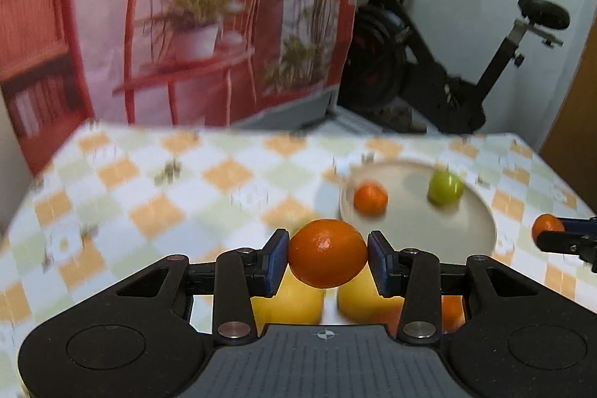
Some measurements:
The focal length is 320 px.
If both were identical tools, which would look smaller to this wrist camera, the orange at (327,251) or the green fruit at (446,188)?
=> The green fruit
Suppose a robot drags the green fruit at (446,188) a little to the right. Relative to the image, is that away from the centre or toward the centre?
=> Away from the centre
If this photo were printed on clear film and viewed from the back, would the orange at (327,251) be on the left or right of the green fruit at (446,188)?
=> Right
Starting at the camera, which would the arm touch after the longer straight move, the green fruit at (446,188) or the orange at (327,251)?
=> The green fruit
